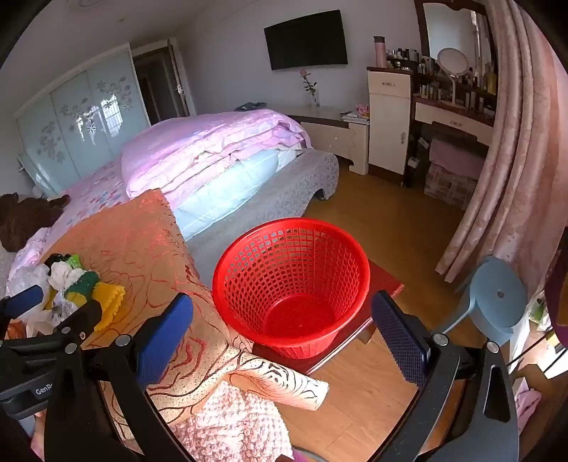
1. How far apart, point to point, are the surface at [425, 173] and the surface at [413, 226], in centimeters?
53 cm
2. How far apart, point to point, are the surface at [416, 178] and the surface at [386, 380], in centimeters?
132 cm
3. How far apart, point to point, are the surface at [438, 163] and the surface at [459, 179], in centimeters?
18 cm
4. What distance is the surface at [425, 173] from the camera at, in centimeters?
125 cm
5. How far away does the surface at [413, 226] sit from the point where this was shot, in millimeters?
1033 mm
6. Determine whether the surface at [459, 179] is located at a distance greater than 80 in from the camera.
no
